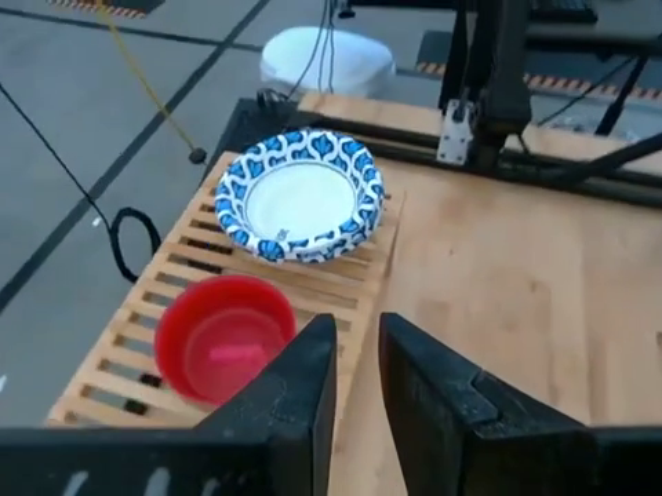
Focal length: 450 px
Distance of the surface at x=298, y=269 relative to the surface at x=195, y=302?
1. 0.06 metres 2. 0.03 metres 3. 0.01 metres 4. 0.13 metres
4. 0.13 metres
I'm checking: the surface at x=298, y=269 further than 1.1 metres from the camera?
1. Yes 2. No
2. No
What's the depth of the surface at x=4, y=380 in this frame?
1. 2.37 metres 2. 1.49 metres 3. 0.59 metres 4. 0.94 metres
2. 1.49 metres
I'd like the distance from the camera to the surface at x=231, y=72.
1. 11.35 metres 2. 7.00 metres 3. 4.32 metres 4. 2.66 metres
4. 2.66 metres
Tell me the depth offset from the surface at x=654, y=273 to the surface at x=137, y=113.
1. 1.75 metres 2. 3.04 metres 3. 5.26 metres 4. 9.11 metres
1. 1.75 metres
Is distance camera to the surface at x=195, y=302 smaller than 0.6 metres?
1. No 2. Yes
2. Yes
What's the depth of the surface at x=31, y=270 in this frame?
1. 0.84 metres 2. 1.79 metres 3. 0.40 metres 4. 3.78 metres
2. 1.79 metres
